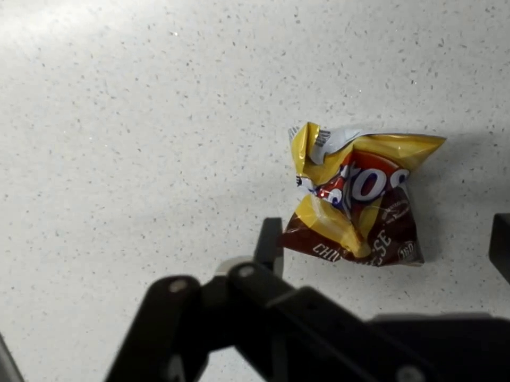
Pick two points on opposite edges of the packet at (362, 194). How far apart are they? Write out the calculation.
Actual size ≈ 8.4 cm
Edges: (355, 261), (369, 134)
Size in pixels = √((369 − 355)² + (261 − 134)²) = 128 px
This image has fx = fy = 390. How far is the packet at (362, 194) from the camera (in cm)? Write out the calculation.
Distance from the camera = focal length × actual size / size in pixels = 390 × 8.4 / 128 = 25.6 cm
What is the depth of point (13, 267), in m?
0.34
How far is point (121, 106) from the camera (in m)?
0.29
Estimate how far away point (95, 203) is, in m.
0.32
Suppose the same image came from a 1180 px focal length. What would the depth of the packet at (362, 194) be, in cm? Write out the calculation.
Distance from the camera = focal length × actual size / size in pixels = 1180 × 8.4 / 128 = 77.4 cm
